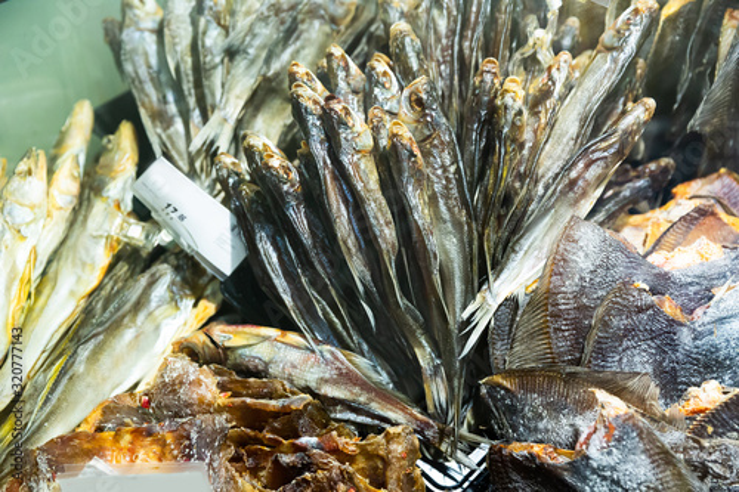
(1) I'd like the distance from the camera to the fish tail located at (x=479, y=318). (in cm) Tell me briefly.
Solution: It's 53 cm away.
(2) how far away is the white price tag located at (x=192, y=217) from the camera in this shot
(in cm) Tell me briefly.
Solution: The camera is 59 cm from the white price tag located at (x=192, y=217).
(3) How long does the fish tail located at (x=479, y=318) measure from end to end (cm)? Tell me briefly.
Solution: It's about 4 cm long.
